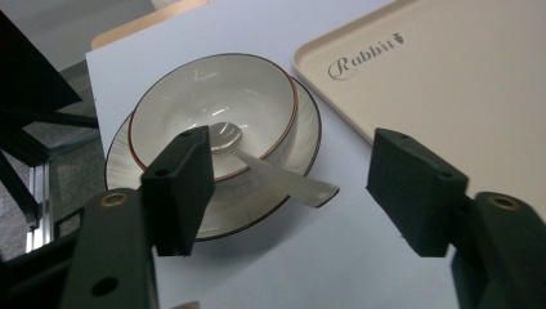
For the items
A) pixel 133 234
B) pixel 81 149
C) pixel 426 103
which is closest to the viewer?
pixel 133 234

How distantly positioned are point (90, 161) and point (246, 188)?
1.333m

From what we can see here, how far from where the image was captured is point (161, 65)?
0.360 metres

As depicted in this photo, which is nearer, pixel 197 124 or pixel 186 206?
pixel 186 206

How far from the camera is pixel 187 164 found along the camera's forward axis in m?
0.085

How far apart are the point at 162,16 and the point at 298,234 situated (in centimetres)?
47.1

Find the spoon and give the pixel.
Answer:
(271, 170)

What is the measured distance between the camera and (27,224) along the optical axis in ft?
3.561

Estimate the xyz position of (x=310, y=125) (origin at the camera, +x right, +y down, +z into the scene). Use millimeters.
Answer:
(30, -23, 221)

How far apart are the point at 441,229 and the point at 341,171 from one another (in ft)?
0.479

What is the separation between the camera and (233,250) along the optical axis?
201 mm

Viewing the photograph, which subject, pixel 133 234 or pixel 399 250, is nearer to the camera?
pixel 133 234

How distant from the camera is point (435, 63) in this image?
0.280 metres

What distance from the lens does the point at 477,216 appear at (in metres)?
0.069

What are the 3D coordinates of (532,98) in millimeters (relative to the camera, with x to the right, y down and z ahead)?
(221, -48, 237)

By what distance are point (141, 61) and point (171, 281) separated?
30.1 centimetres

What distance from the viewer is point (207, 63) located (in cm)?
22.2

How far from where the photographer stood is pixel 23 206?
1.075m
